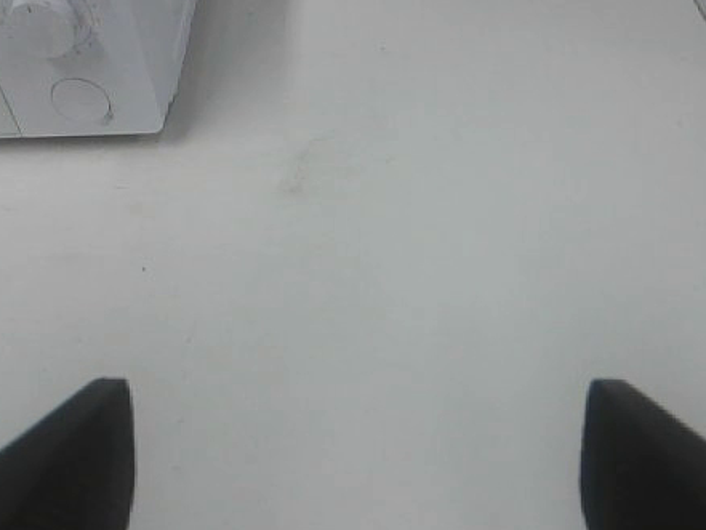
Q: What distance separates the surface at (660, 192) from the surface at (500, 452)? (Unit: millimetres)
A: 212
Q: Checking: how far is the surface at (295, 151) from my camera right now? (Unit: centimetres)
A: 53
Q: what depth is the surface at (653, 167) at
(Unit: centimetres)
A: 51
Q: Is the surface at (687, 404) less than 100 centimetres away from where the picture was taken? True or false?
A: True
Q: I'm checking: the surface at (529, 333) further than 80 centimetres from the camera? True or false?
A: False
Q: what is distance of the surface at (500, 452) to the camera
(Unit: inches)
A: 15
